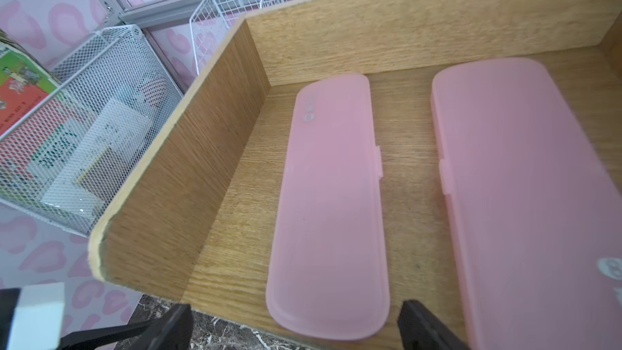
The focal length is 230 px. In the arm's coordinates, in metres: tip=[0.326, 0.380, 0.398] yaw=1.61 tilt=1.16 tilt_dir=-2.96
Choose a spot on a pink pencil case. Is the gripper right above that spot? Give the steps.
Pink pencil case: pixel (326, 285)
Going straight down, the gripper lands at: (318, 336)
Offset right in the image ≈ 0.007 m
Offset up in the image ≈ 0.025 m
Image right, in the arm's axes = (cos(yaw), sin(yaw)) = (cos(1.61), sin(1.61)) = (-0.039, 0.999)
Image up, in the arm's axes = (-sin(yaw), cos(yaw)) = (-0.999, -0.039)
Move = offset right × image right + offset up × image up = 0.007 × (-0.039, 0.999) + 0.025 × (-0.999, -0.039) = (-0.025, 0.006) m
New position = tip + move = (0.326, 0.380) + (-0.025, 0.006) = (0.301, 0.386) m
Distance to move = √((-0.025)² + 0.006²) = 0.026 m
Lined up (within 0.02 m)? 0.026 ≥ 0.02, so no
